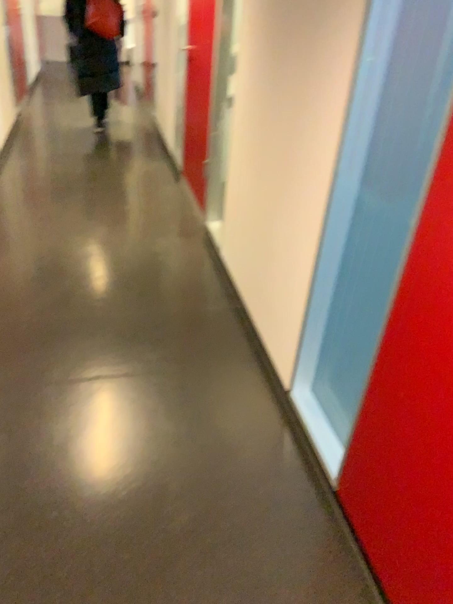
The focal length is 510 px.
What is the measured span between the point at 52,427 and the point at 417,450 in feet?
4.39

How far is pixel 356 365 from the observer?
64.8 inches

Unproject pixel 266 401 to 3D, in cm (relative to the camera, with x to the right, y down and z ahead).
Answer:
(17, 45, 214)

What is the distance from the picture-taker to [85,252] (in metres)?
3.16

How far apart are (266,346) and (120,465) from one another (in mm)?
813

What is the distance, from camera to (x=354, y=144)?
1522mm

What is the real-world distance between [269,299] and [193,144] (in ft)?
6.11

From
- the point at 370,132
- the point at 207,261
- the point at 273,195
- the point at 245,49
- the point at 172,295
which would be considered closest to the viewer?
the point at 370,132

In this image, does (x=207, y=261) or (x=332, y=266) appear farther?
(x=207, y=261)

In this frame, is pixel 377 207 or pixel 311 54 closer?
pixel 377 207

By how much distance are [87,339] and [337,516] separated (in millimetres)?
1358

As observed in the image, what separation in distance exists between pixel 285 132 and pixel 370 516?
1.36 meters

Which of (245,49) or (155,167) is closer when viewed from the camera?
(245,49)

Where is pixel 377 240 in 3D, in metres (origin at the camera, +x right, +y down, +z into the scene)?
(0.46, -0.17, 1.53)

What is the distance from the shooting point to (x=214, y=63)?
3062 mm

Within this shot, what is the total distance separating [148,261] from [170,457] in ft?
5.02

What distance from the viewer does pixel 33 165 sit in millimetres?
4531

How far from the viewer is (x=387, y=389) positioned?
1.32m

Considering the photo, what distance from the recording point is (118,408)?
2029mm

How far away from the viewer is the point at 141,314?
2.62 metres

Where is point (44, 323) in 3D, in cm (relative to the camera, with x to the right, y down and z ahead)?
(-89, 14, 249)

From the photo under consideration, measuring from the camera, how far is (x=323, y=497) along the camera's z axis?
5.72 ft

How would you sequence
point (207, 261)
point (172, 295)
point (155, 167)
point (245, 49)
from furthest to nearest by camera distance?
point (155, 167)
point (207, 261)
point (172, 295)
point (245, 49)
